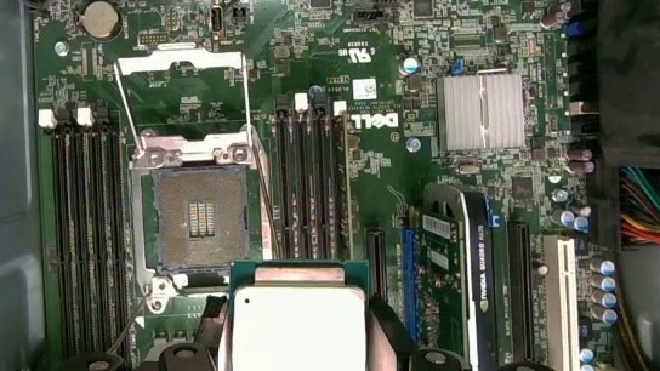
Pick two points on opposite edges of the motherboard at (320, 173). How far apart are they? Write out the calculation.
Real span ≈ 30.5 cm
Edges: (39, 177), (586, 171)
Span in the image = √((586 − 39)² + (177 − 171)²) = 547 px
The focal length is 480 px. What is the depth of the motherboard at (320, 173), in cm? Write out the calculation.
Distance from the camera = focal length × real span / span in the image = 480 × 30.5 / 547 = 26.8 cm
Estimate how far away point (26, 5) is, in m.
0.26
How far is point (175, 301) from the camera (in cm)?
26.8
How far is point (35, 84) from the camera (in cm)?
26.9
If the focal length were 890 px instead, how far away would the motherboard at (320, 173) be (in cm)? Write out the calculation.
Distance from the camera = focal length × real span / span in the image = 890 × 30.5 / 547 = 49.6 cm
